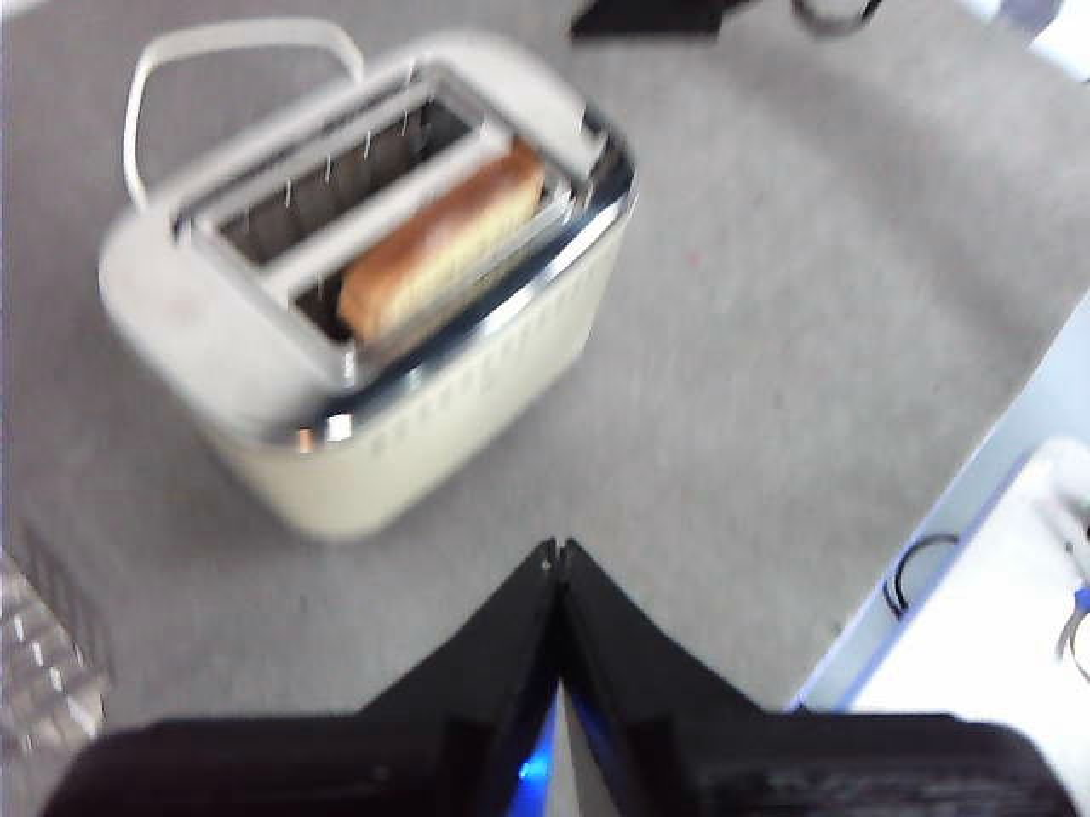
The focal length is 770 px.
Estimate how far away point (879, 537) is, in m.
0.526
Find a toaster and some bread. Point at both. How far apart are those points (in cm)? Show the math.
Toaster: pixel (222, 264), depth ≈ 34.2 cm
Bread: pixel (426, 256), depth ≈ 34.1 cm
Difference in the image plane ≈ 9.0 cm
Depth difference = 34.2 − 34.1 = 0.1 cm
Total distance = √(difference in the image plane² + depth difference²) = √(9.0² + 0.1²) = 9.0 cm
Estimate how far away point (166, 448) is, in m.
0.488
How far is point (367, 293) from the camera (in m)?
0.335
